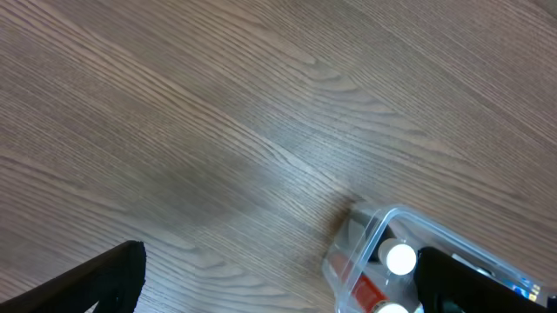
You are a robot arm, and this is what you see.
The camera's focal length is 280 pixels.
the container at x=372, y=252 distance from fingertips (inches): 9
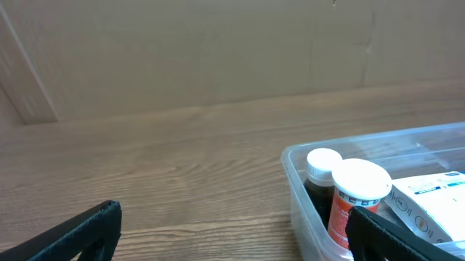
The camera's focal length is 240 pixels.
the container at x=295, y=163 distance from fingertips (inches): 6
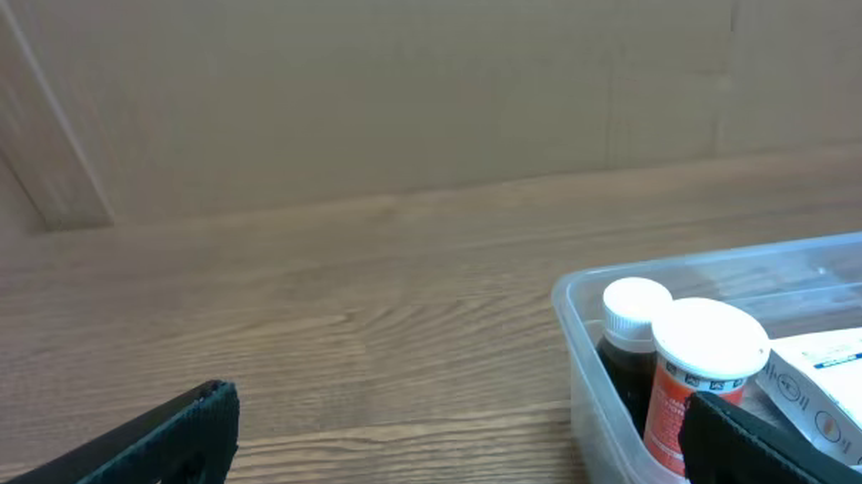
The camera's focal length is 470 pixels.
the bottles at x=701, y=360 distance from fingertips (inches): 3
